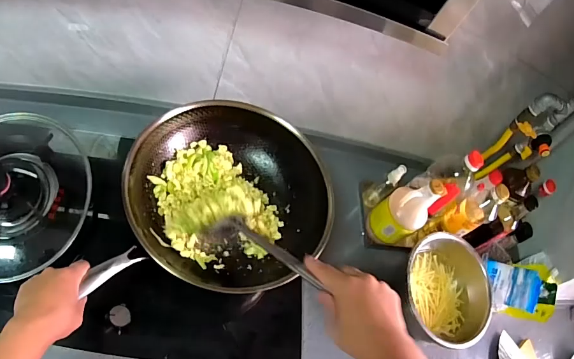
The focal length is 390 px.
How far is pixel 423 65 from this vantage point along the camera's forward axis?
0.699m

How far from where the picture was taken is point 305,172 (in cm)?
66.3

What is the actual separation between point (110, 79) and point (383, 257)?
2.319ft

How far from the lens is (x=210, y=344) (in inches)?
24.39

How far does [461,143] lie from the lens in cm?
93.4

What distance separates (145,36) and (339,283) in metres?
0.521

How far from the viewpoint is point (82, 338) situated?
0.607 meters

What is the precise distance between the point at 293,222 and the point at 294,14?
0.350m

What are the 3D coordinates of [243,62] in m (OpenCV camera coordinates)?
(-0.075, -0.216, 0.697)

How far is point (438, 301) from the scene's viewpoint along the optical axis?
76.3 cm

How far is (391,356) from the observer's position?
34.7 cm

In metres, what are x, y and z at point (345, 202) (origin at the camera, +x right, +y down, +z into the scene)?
(0.131, 0.051, 0.872)

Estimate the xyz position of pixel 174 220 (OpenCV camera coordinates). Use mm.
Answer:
(-179, 64, 608)

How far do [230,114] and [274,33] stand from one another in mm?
163

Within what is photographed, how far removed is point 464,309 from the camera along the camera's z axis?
77.0 cm

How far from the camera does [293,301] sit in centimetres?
67.2
